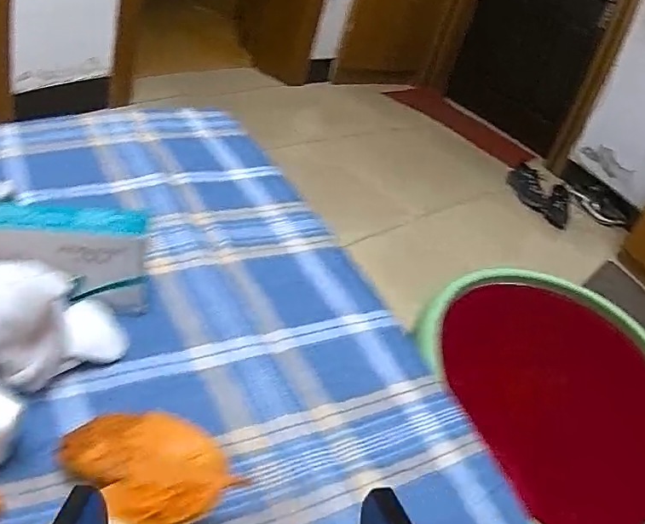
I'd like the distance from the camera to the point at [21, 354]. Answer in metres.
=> 0.17 m
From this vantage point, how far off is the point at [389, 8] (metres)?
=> 2.41 m
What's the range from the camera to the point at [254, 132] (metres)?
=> 1.78 m
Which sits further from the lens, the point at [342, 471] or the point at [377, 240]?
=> the point at [377, 240]
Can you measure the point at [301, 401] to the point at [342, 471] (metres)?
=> 0.04 m
